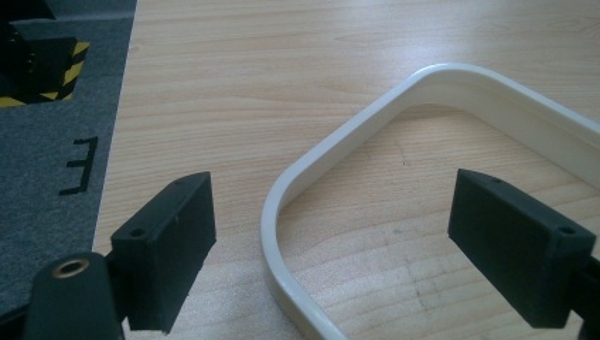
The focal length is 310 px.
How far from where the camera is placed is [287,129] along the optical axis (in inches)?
7.58

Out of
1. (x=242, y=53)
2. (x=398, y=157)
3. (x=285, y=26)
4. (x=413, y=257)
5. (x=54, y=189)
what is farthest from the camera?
(x=54, y=189)

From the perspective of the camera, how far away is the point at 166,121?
0.631 ft

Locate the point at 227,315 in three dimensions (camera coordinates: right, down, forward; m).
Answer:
(-0.032, 0.062, 0.132)

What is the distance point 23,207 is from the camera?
2.597 feet

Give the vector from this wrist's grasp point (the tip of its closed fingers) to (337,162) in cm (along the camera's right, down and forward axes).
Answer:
(1.1, -1.2, 6.4)

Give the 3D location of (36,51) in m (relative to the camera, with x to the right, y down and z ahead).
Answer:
(-0.959, -0.427, 1.105)

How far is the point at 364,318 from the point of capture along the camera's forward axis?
13.3 cm

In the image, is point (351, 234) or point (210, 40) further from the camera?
point (210, 40)

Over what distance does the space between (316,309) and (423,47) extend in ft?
0.74

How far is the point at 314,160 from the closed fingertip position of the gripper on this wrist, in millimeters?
28

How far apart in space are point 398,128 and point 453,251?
3.21 inches

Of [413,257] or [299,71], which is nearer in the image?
[413,257]

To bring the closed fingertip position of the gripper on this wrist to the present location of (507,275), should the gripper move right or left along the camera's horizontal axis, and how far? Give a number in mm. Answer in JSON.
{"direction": "right", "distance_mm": 43}

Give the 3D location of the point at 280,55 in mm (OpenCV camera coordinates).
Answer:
(-15, -86, 233)

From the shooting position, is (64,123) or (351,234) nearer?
(351,234)

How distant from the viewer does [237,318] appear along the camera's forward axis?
0.430 feet

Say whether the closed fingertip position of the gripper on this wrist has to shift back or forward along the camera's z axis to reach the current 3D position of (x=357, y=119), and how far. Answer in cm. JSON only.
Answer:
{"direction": "forward", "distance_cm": 4.0}

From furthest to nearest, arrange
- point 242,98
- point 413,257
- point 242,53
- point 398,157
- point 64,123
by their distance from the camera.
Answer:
point 64,123
point 242,53
point 242,98
point 398,157
point 413,257

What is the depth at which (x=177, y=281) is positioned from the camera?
7.3 centimetres

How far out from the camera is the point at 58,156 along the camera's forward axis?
88.0 cm

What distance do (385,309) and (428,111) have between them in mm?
133

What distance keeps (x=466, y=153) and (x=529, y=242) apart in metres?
0.13

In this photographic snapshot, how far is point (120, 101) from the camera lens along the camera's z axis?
20.0 centimetres

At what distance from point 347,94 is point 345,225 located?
99 millimetres

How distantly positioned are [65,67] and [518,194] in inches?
54.29

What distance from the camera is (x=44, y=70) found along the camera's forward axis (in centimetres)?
105.5
